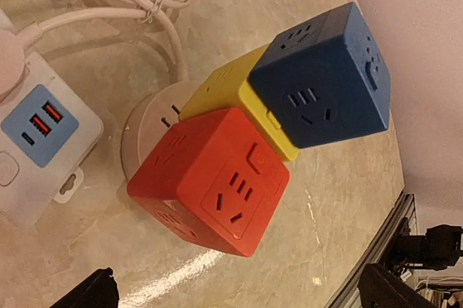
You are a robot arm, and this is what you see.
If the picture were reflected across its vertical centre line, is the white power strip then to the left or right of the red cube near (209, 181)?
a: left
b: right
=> b
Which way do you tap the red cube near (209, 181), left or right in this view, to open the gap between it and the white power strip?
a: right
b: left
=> a
